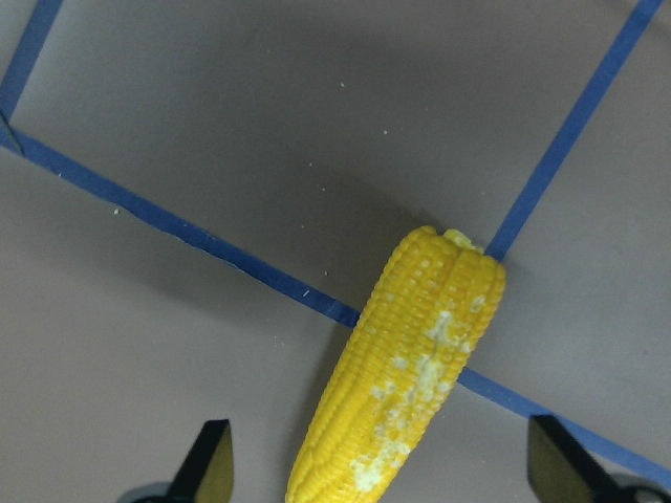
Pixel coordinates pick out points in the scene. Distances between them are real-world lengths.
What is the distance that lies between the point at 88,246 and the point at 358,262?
5.14 inches

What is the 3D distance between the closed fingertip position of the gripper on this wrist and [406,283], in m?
0.063

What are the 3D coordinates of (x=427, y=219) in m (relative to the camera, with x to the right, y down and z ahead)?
(0.043, -0.017, 0.237)

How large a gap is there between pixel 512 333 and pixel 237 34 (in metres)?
0.197

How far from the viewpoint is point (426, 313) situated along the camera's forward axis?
198mm

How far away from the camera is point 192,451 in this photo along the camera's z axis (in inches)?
4.93

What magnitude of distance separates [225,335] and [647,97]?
235 mm

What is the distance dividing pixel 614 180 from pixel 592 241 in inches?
1.22

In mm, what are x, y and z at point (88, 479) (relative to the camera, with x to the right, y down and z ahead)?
(-132, 120, 256)

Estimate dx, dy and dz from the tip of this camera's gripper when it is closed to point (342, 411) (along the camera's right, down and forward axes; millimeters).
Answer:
(-11, 11, 51)

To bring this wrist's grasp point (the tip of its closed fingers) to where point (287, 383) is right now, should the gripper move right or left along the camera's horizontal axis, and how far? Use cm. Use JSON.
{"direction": "left", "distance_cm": 3.8}

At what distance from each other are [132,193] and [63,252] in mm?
45

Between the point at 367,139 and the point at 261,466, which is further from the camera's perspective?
the point at 261,466

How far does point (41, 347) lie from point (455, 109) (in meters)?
0.234

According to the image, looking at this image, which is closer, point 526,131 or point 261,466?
point 526,131

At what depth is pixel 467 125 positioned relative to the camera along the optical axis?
0.230 meters

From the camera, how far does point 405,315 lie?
20.0 centimetres

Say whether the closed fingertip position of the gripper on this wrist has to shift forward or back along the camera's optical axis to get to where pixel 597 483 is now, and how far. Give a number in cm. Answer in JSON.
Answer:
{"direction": "back", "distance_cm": 5.1}

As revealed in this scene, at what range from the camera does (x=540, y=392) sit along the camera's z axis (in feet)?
0.836

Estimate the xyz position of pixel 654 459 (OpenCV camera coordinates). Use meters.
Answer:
(0.172, 0.112, 0.263)

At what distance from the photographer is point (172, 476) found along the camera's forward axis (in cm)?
25.7

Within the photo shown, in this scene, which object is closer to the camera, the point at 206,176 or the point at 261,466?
the point at 206,176

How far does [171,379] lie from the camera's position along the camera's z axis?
248 millimetres

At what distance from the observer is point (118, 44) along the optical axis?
0.219 m

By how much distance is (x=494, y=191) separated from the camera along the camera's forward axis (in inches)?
9.28
